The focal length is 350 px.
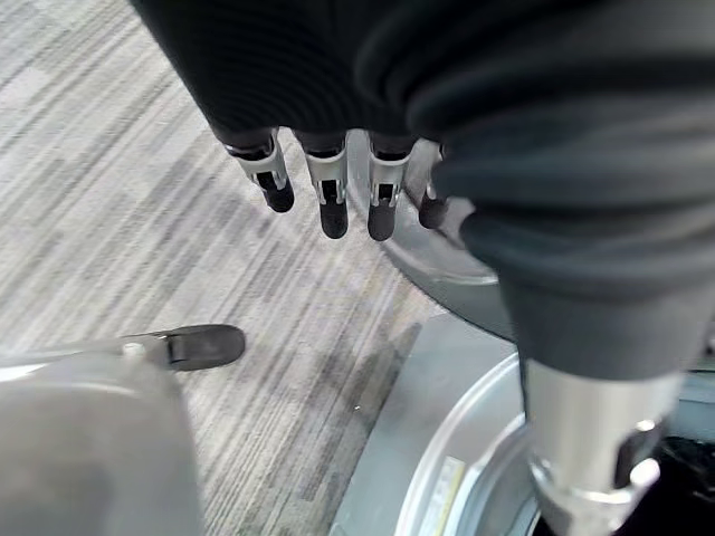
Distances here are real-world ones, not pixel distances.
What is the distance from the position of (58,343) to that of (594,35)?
2.017 ft

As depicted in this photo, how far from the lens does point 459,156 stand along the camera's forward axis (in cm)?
6.0

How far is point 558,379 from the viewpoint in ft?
0.225

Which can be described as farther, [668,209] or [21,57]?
[21,57]

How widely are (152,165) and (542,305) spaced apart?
0.638 m

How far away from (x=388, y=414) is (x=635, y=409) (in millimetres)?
543

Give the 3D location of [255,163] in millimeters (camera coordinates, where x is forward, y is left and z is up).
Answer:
(119, 38, 43)

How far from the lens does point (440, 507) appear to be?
0.372 m

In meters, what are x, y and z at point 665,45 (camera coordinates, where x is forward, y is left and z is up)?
(0.038, -0.033, 0.027)

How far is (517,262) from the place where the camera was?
0.062 m

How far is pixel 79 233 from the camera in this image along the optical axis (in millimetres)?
495

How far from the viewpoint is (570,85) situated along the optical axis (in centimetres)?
4.4

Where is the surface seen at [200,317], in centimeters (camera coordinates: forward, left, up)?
(53.3, 25.3, -4.5)

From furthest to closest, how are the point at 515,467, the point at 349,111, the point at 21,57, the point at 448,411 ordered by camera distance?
the point at 21,57, the point at 448,411, the point at 515,467, the point at 349,111

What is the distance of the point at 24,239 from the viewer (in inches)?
18.43

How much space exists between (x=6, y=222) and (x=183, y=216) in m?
0.217

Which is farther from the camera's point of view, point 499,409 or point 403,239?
point 499,409

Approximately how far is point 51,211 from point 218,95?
585 millimetres

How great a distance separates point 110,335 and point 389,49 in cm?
57.1

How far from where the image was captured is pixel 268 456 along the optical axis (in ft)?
1.760

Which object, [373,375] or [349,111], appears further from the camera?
[373,375]

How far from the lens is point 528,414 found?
3.28 inches

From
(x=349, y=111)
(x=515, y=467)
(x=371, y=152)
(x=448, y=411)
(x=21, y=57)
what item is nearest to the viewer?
(x=349, y=111)
